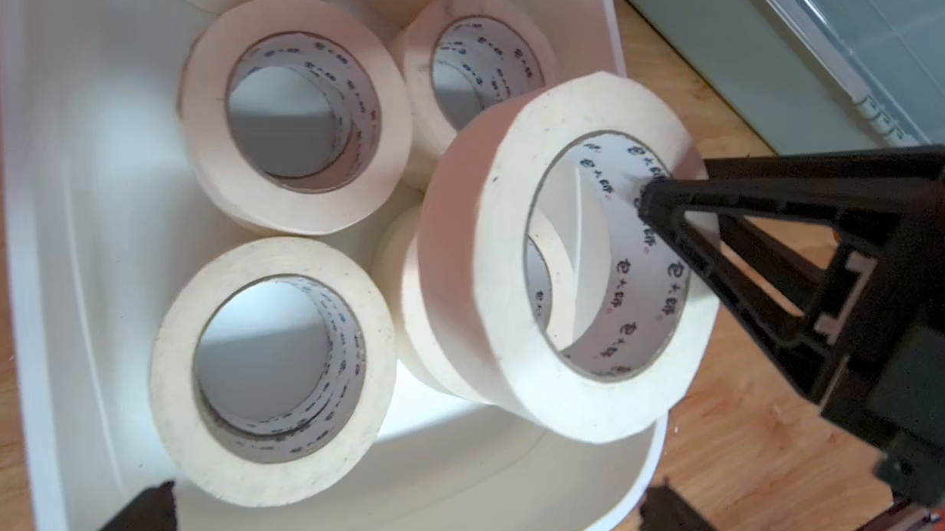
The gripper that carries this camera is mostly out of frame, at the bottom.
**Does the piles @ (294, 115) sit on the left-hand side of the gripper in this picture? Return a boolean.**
true

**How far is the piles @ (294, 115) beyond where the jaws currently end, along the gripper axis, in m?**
0.265 m

